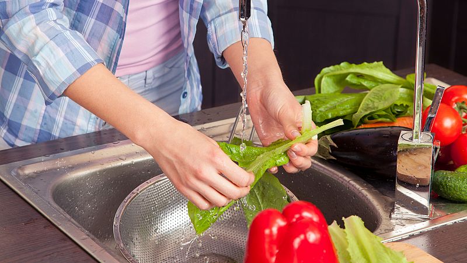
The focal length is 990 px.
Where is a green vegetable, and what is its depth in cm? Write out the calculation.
Pixel: (252, 166)
Edges: (190, 219), (341, 120)
Apparent span = sqrt((341 - 190)^2 + (219 - 120)^2) = 181 px
Real span: about 24.3 cm
Distance = focal length * real span / apparent span = 990 * 24.3 / 181 = 132.9 cm
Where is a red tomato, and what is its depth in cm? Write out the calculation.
Pixel: (445, 124)
Edges: (439, 104), (453, 141)
Apparent span = sqrt((453 - 439)^2 + (141 - 104)^2) = 40 px
Real span: about 5.7 cm
Distance = focal length * real span / apparent span = 990 * 5.7 / 40 = 141.1 cm
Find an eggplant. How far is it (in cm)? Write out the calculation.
Pixel: (364, 149)
Edges: (319, 147), (397, 149)
Apparent span = sqrt((397 - 319)^2 + (149 - 147)^2) = 78 px
Real span: about 11.4 cm
Distance = focal length * real span / apparent span = 990 * 11.4 / 78 = 144.7 cm
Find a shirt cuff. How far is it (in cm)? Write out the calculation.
Pixel: (62, 63)
Edges: (38, 86), (85, 40)
Apparent span = sqrt((85 - 38)^2 + (86 - 40)^2) = 66 px
Real span: about 9.0 cm
Distance = focal length * real span / apparent span = 990 * 9.0 / 66 = 135.0 cm
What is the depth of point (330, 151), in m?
1.49
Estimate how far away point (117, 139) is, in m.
1.57
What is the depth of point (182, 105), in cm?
173.5
